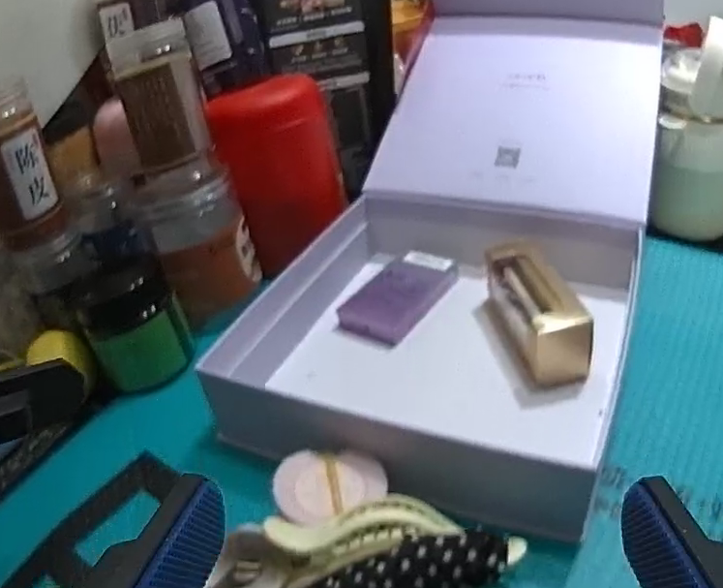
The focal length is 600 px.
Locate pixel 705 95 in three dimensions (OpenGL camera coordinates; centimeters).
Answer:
(26.5, 16.0, -39.3)

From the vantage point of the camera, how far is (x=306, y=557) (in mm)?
237

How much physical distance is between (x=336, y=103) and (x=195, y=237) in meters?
0.202

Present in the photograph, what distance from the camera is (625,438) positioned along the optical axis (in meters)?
0.309

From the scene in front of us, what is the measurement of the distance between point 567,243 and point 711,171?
15.0 cm

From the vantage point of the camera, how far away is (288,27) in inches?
19.77

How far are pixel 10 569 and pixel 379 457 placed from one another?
0.777ft

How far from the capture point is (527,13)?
19.90 inches

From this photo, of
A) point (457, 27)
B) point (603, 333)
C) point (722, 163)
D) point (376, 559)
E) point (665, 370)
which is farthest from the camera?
point (457, 27)

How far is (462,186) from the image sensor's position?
448 millimetres

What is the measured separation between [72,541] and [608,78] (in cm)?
51.5

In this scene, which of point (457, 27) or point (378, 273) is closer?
point (378, 273)

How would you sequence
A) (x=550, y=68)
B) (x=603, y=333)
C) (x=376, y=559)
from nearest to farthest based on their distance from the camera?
(x=376, y=559) → (x=603, y=333) → (x=550, y=68)

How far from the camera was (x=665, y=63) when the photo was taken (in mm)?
434

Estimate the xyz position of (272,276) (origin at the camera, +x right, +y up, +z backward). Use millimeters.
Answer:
(-75, 15, -500)

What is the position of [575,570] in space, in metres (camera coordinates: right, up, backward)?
(0.100, -0.132, -0.249)

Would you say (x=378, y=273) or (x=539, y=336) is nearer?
(x=539, y=336)

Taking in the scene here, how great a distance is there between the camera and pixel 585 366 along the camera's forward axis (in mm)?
345

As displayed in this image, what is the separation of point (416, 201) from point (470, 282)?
0.076 meters

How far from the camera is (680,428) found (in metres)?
0.305

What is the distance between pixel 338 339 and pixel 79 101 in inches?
12.13

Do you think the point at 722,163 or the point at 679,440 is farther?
the point at 722,163

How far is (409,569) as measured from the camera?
0.686 feet
